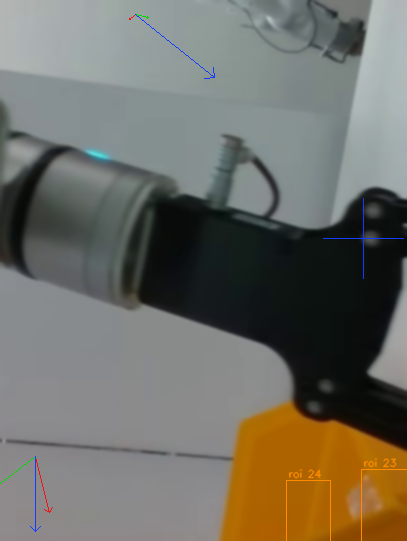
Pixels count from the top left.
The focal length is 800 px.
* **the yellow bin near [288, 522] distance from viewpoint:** 1.9 ft
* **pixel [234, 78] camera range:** 8.2 ft
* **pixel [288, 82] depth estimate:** 8.2 ft
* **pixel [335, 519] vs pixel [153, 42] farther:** pixel [153, 42]
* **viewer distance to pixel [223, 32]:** 8.1 ft
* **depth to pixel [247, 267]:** 0.9 ft
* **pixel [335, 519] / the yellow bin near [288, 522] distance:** 0.1 ft
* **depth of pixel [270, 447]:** 1.8 ft
